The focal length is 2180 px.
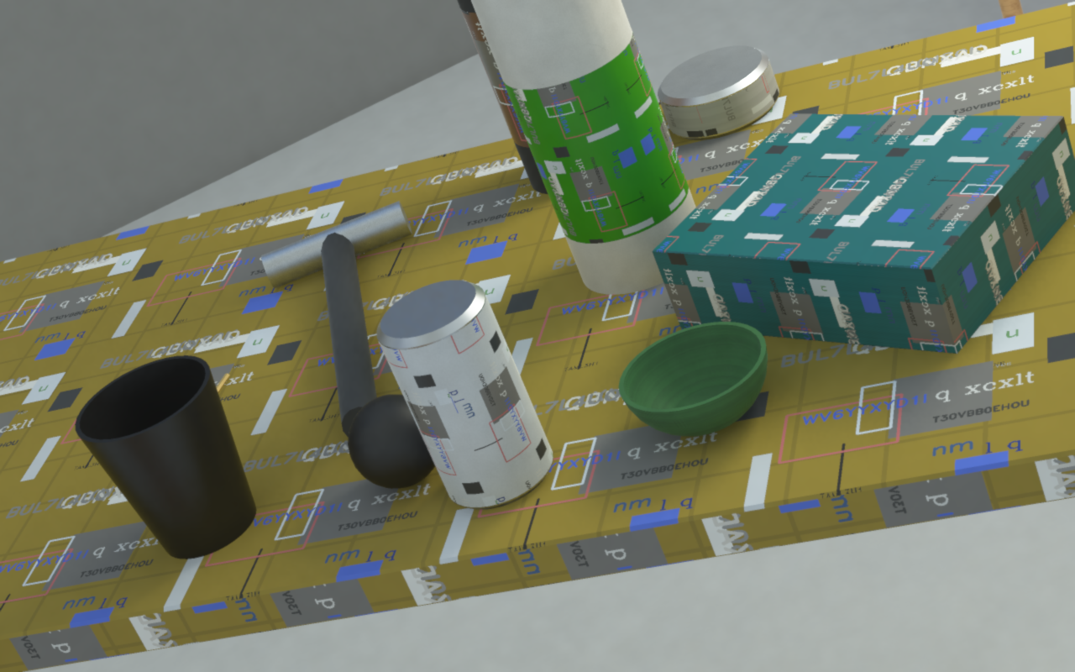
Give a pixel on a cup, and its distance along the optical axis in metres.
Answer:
(171,455), 1.287 metres

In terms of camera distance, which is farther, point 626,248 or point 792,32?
point 792,32

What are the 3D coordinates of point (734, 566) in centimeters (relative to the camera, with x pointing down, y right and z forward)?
(25.1, 21.4, 236.8)

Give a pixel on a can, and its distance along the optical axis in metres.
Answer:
(465, 394), 1.220 metres

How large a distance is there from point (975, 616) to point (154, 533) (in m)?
1.07

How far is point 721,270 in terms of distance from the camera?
1.31 meters

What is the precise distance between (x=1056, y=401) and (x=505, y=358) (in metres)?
0.30

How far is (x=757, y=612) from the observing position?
228.6 centimetres

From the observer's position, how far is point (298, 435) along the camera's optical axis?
1.42 m

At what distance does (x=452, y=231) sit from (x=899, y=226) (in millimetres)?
441

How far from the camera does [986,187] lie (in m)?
1.25

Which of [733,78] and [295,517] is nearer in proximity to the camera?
[295,517]

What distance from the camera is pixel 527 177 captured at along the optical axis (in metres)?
1.63

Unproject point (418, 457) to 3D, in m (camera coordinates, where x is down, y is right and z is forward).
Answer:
(0.072, -0.070, 1.287)

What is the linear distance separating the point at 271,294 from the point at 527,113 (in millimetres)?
327

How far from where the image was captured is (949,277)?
1215mm

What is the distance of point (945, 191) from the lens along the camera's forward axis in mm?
1268

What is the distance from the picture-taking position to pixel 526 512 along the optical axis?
4.089 feet

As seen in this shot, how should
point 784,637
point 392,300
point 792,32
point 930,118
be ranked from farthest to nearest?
point 792,32 → point 784,637 → point 392,300 → point 930,118
